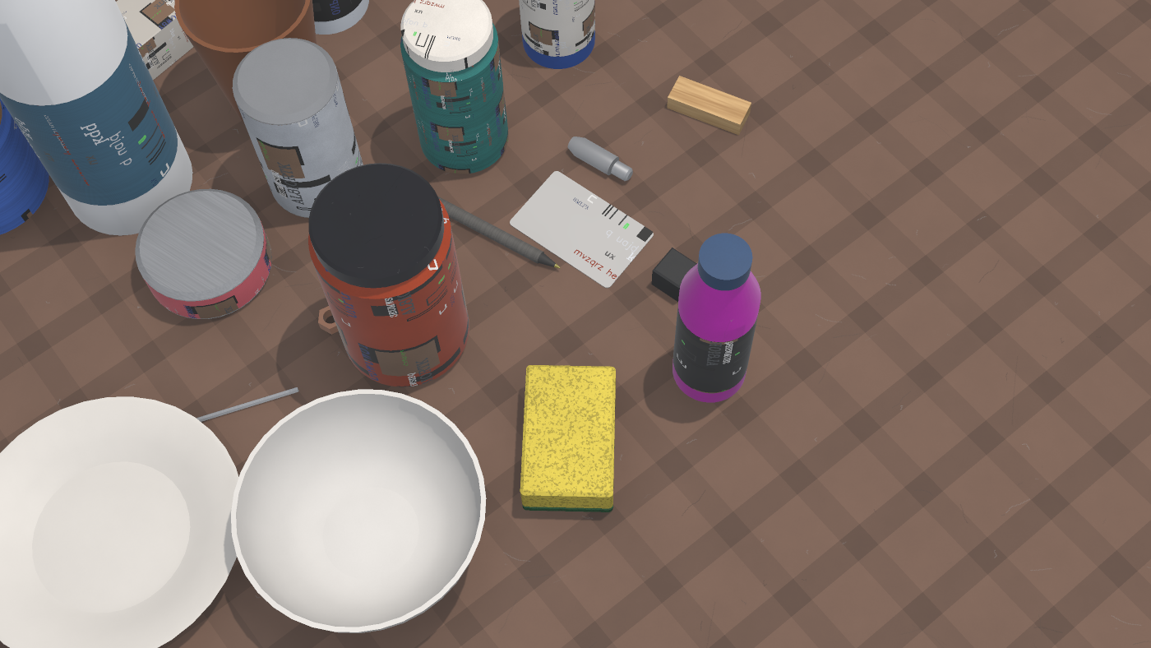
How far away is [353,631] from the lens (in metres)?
0.826

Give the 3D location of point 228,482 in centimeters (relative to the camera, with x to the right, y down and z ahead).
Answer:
(-21.5, 9.8, 90.5)

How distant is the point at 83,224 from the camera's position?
3.319ft

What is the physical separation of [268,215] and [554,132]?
0.209 metres

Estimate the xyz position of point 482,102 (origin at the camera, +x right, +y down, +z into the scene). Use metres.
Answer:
(-0.061, -0.144, 0.951)

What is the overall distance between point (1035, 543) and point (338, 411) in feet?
1.431

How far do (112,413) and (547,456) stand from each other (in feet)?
0.921

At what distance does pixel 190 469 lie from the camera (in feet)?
3.015

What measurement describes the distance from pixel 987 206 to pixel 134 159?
1.876 feet

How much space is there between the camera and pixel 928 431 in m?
0.931

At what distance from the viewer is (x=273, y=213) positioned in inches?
39.87

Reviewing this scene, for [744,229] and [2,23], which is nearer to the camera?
[2,23]

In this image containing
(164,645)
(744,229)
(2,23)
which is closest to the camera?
(2,23)

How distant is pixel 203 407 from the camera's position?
3.112 feet

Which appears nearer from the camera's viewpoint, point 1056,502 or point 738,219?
point 1056,502

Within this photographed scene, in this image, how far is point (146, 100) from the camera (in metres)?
0.927

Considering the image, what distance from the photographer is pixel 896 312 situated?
969mm
